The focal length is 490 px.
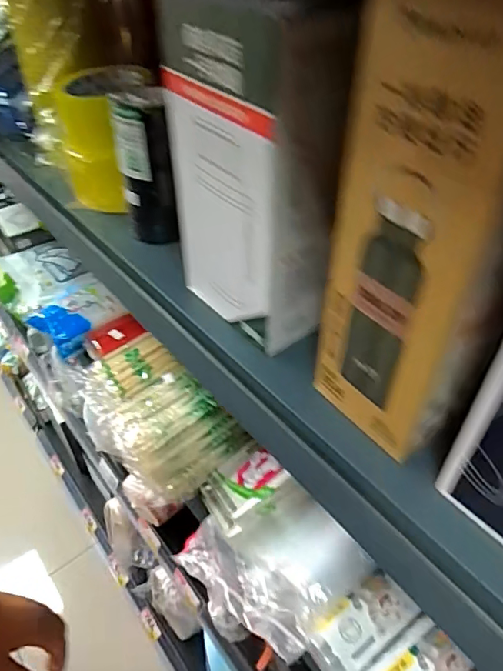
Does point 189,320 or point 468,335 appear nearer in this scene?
point 468,335

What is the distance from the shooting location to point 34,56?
50.2cm

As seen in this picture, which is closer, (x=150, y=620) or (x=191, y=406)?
(x=191, y=406)

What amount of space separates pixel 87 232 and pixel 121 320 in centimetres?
25.8

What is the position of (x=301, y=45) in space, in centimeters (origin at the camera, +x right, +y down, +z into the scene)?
(2.4, -13.7, 23.1)

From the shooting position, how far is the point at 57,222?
1.747ft

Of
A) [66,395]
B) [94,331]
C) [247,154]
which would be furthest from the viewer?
[66,395]

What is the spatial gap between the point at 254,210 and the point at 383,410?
14.6 cm

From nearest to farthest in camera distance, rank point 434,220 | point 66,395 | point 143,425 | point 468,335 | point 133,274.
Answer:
point 434,220, point 468,335, point 133,274, point 143,425, point 66,395

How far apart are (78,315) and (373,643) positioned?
571mm

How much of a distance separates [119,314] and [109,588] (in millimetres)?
922

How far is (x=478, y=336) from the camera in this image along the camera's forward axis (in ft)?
0.80

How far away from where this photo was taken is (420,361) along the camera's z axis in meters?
0.26

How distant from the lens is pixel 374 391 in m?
0.29

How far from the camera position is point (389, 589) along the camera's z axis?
0.44 meters

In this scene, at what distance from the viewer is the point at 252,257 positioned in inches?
13.38

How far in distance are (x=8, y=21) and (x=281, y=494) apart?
21.94 inches

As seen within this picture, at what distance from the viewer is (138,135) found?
16.02 inches

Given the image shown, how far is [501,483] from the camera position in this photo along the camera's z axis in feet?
0.82

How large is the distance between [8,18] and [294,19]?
1.332ft

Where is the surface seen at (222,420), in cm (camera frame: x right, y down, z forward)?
(-3.5, 10.3, 59.3)

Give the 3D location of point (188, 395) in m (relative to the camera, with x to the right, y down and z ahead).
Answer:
(-0.078, 0.074, 0.602)

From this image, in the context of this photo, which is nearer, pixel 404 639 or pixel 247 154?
pixel 247 154
